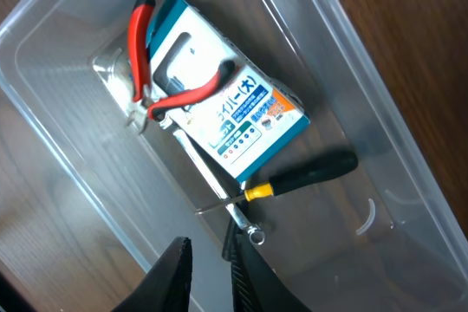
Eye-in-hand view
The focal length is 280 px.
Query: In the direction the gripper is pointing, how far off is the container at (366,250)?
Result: Looking down the gripper's axis, the fingertips are behind the container at (366,250) by 14.4 centimeters.
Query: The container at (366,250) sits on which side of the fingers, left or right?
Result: To grasp the container at (366,250), the jaws have to slide right.
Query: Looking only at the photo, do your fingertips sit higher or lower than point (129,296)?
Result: In the photo, the fingertips appear higher than point (129,296).
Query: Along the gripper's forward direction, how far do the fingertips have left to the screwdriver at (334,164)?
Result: Ignoring sideways offset, the screwdriver at (334,164) is ahead of the fingertips along the gripper's axis by 14.8 centimeters.
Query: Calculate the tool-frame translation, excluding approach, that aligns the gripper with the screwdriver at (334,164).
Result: The alignment correction needed for the screwdriver at (334,164) in the tool frame is 11.1 centimeters to the right and 3.8 centimeters down.
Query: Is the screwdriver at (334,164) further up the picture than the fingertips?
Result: Yes.
